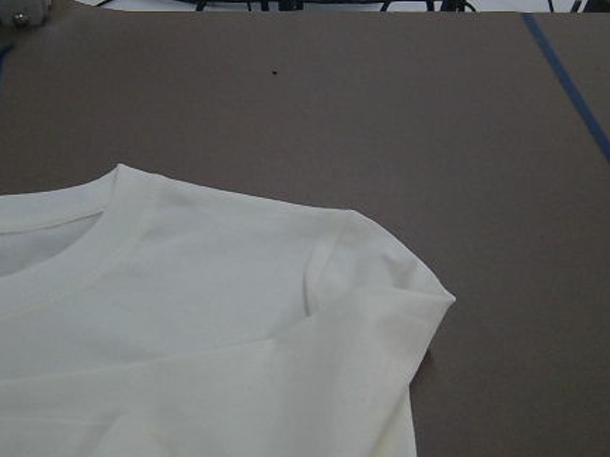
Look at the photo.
### whats closer to the camera the spot at pixel (x=446, y=120) or the spot at pixel (x=586, y=413)
spot at pixel (x=586, y=413)

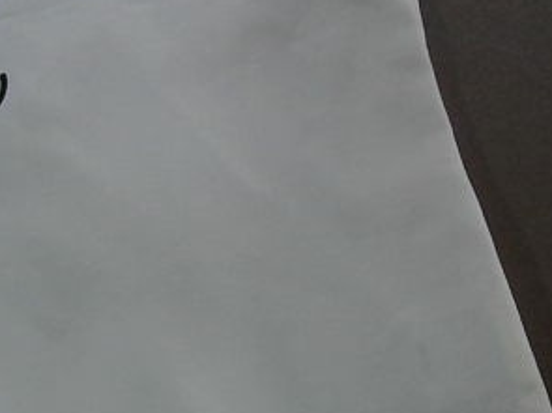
### whats closer to the camera the spot at pixel (x=113, y=71) or the spot at pixel (x=481, y=288)
spot at pixel (x=481, y=288)

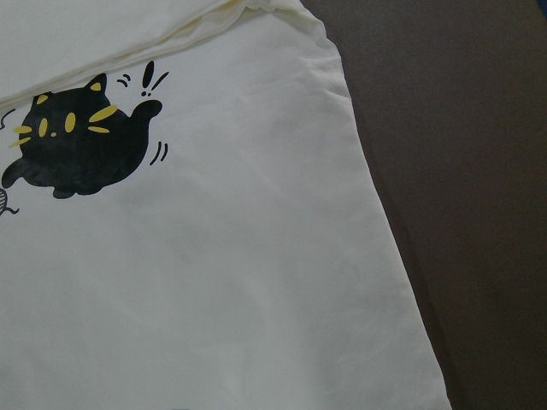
### whats closer to the camera the spot at pixel (x=316, y=322) or the spot at pixel (x=7, y=100)
spot at pixel (x=316, y=322)

